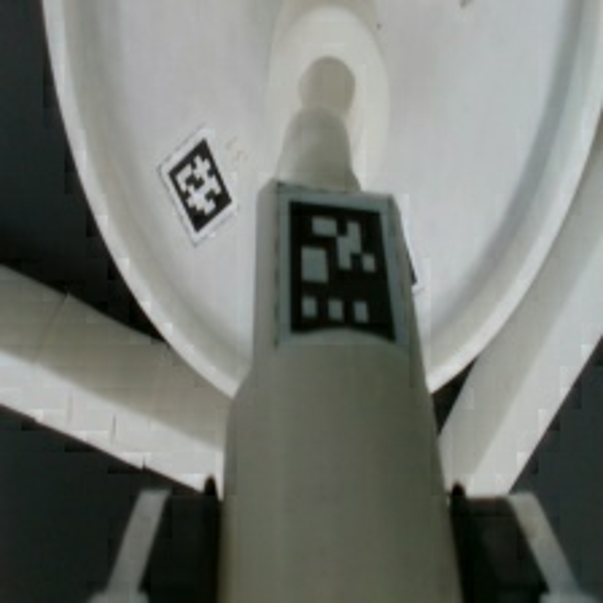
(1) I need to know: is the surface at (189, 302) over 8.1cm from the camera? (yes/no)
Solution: yes
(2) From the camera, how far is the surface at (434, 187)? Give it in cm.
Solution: Depth: 18.3cm.
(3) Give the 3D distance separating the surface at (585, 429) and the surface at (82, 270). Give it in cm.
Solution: I'd say 26.7cm.
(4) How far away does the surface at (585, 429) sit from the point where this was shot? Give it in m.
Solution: 0.233m.
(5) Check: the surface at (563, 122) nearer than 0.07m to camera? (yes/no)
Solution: no
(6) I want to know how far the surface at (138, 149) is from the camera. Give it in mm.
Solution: Estimated at 179mm.
